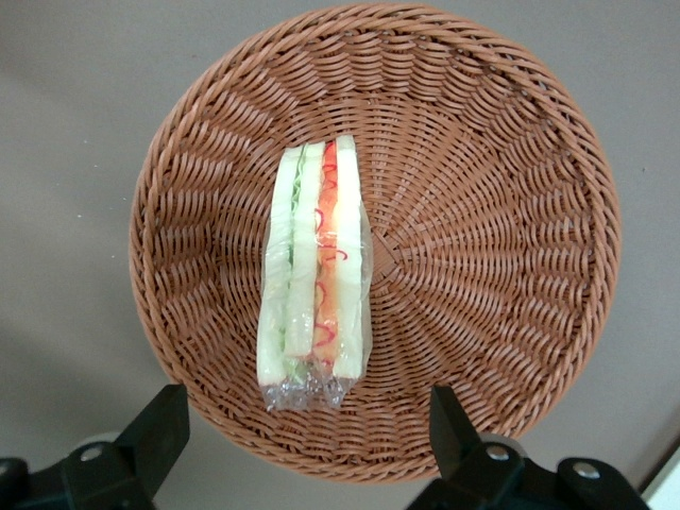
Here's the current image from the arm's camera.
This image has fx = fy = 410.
Going straight from point 560,170 to the sandwich at 313,283 covers 163 mm.
The depth of point 394,241 is 282 mm.
Of the sandwich at 313,283 and the basket at 489,214, the more remote from the camera is the basket.
The distance between the lens and point 189,400 is 262 mm.
Seen from the camera, point 648,157 lies at a depth of 286 mm.
Between point 560,170 and point 125,113, the object deeper in the scene is point 125,113.
The distance separating point 648,157 and the basket at 489,214 is roughly 123 mm.
